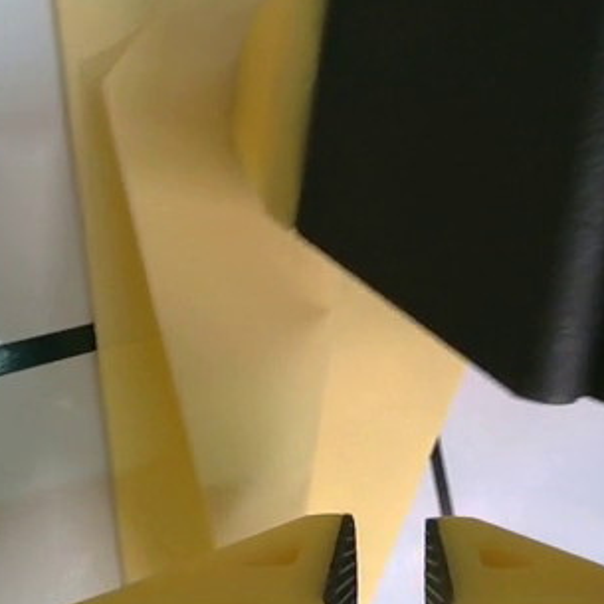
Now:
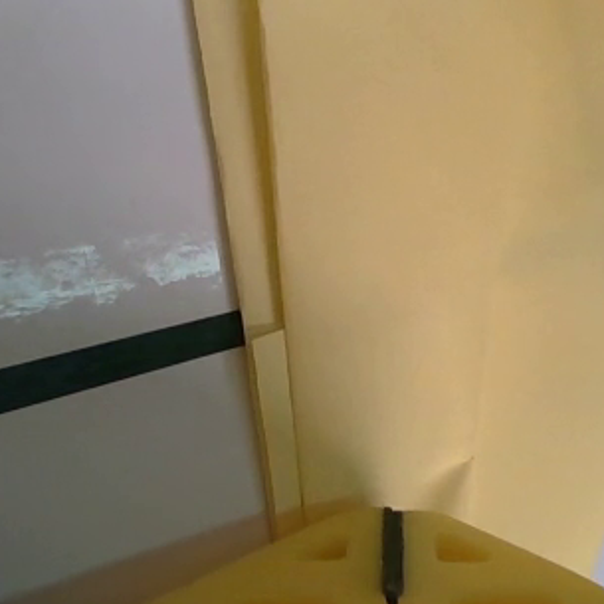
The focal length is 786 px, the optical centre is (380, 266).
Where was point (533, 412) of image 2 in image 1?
[356, 407]
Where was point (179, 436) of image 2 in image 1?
[41, 421]
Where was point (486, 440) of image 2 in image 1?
[311, 429]
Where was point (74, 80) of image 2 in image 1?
out of view
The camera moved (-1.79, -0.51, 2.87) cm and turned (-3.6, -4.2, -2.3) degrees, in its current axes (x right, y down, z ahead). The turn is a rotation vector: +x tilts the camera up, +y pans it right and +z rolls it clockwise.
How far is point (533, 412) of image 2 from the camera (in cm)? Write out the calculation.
Same point in image 1: (356, 407)
Lens distortion: small
Without the rotation = (356, 407) rotated by (3.6, 4.2, 2.3) degrees = (409, 357)
Shift in x = 409 - 533 = -124 px
Pixels from centre = 409 - 380 = 29 px
Depth = (focal length · move right - pixels from centre · move ahead) / shift = (786 · (-1.79) - 29 · 2.87) / (-124) = (-1406.94 - 83.23) / (-124) = -1490.17 / (-124) = 12.0 cm
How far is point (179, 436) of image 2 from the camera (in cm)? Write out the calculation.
Same point in image 1: (41, 421)
Lens distortion: small
Without the rotation = (41, 421) rotated by (3.6, 4.2, 2.3) degrees = (106, 355)
Shift in y = 355 - 436 = -81 px
Pixels from centre = 355 - 266 = 89 px
Depth = (focal length · move down - pixels from centre · move ahead) / shift = (786 · (-0.51) - 89 · 2.87) / (-81) = (-400.86 - 255.43) / (-81) = -656.29 / (-81) = 8.1 cm
